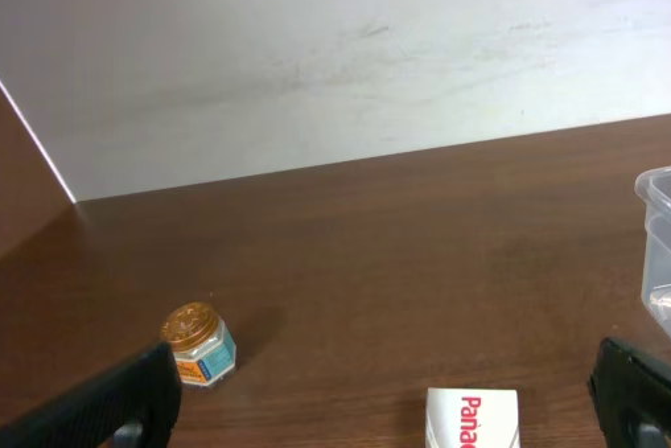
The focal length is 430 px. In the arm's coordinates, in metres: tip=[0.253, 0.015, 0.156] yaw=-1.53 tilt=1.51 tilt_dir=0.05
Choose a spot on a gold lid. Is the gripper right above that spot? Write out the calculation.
Gold lid: at (190, 327)
Where the gripper would land: below the image
Offset right in the image ≈ -0.156 m
Offset up in the image ≈ 0.147 m
Image right, in the arm's axes = (cos(yaw), sin(yaw)) = (cos(-1.53), sin(-1.53)) = (0.041, -0.999)
Image up, in the arm's axes = (-sin(yaw), cos(yaw)) = (0.999, 0.041)
Move = offset right × image right + offset up × image up = -0.156 × (0.041, -0.999) + 0.147 × (0.999, 0.041) = (0.140, 0.162) m
Goal = tip + move = (0.253, 0.015) + (0.140, 0.162) = (0.393, 0.177) m
Length of the move = √(0.140² + 0.162²) = 0.214 m
Lined up (within 0.02 m)? 0.214 ≥ 0.02, so no
